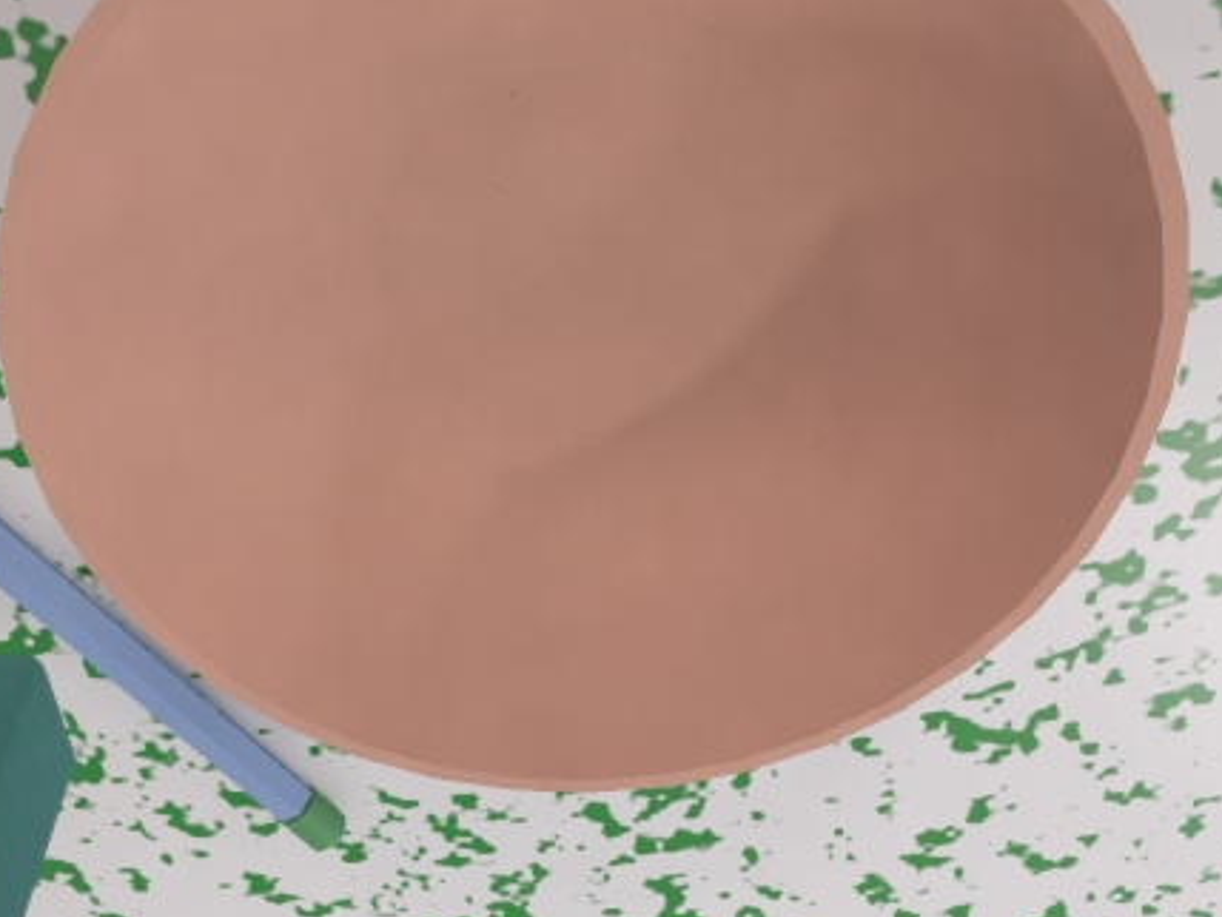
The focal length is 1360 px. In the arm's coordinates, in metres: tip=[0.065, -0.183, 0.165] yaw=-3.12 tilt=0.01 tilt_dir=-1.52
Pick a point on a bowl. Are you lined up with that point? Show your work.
Bowl: pixel (593, 277)
Going straight down, the gripper lands at: (606, 185)
Error right in the picture ≈ -0.001 m
Error up in the picture ≈ -0.015 m
Picture right, in the arm's axes = (cos(yaw), sin(yaw)) = (cos(-3.12), sin(-3.12)) = (-1.000, -0.022)
Picture up, in the arm's axes = (-sin(yaw), cos(yaw)) = (0.022, -1.000)
Move = error right · picture right + error up · picture up = -0.001 · (-1.000, -0.022) + (-0.015) · (0.022, -1.000) = (0.001, 0.015) m
Target = tip + move = (0.065, -0.183) + (0.001, 0.015) = (0.066, -0.168) m
Distance to move = √(0.001² + 0.015²) = 0.015 m
Lined up (within 0.02 m)? 0.015 < 0.02, so yes
